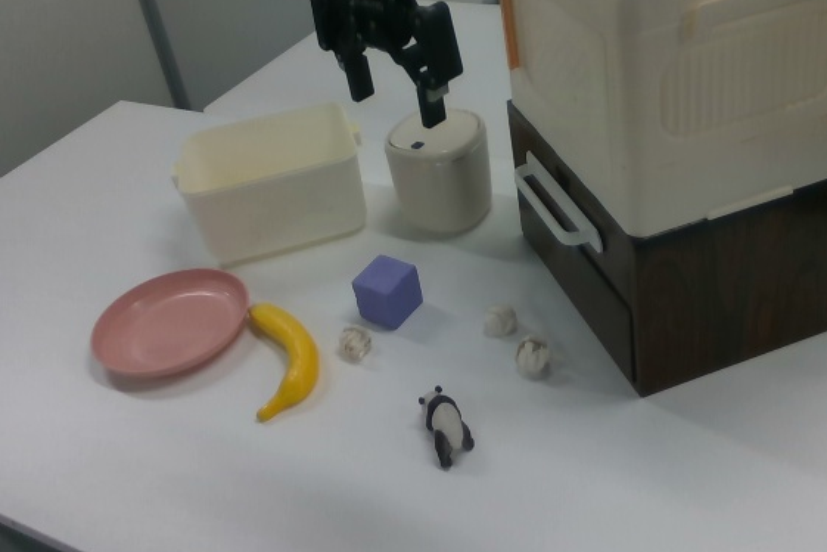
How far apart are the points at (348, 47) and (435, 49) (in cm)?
10.4
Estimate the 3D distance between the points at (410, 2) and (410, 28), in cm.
2.4
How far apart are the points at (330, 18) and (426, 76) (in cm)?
11.7
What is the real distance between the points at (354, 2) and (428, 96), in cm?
9.5
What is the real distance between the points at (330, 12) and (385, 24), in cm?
8.0
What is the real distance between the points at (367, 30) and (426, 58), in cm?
6.8
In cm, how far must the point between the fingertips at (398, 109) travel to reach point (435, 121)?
5.5
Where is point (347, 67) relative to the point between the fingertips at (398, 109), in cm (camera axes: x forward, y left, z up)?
0.3, 4.4, 3.7
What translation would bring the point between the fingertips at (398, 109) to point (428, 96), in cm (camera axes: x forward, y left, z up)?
-5.1, -2.7, 0.5
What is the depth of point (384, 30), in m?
0.689
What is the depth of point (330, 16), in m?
0.752
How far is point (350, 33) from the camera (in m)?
0.722
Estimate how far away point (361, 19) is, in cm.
71.1
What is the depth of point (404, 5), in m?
0.680
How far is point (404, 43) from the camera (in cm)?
70.6
